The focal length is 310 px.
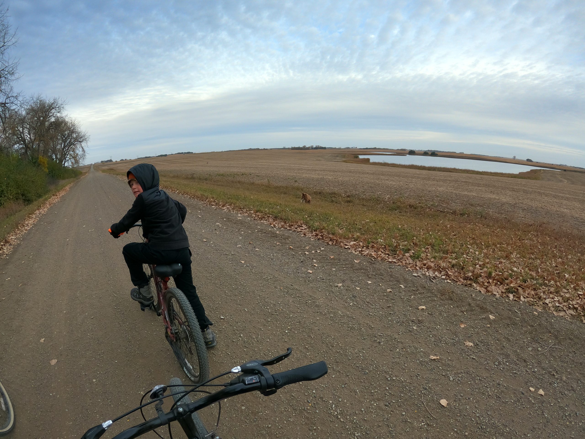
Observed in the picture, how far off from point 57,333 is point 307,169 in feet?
129

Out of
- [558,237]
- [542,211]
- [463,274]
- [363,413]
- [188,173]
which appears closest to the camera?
[363,413]

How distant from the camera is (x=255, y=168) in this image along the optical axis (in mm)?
45031

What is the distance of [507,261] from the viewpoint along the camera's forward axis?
271 inches

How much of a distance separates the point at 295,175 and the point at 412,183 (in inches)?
479

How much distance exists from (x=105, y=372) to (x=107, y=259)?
4.35m

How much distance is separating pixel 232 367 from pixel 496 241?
822 centimetres

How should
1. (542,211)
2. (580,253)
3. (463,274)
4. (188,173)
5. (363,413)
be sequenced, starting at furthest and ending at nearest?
(188,173), (542,211), (580,253), (463,274), (363,413)

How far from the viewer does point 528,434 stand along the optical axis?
289cm

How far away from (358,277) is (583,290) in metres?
3.80

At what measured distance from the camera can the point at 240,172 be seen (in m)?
39.9

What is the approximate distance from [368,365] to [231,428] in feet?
5.49

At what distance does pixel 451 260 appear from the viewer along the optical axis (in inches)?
255

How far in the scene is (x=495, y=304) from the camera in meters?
4.94

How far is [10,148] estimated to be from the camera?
3328 centimetres

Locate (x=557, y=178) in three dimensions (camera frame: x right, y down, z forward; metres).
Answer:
(39.00, -6.08, 46.06)

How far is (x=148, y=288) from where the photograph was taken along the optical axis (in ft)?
14.2

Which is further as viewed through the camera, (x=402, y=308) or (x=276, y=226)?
(x=276, y=226)

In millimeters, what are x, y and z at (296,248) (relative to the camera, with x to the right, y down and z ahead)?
(97, 698, 7539)

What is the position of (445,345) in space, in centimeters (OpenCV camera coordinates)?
(199, 163, 406)

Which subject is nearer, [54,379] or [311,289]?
[54,379]

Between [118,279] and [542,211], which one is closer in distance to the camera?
[118,279]

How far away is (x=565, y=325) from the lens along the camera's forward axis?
4.44 m
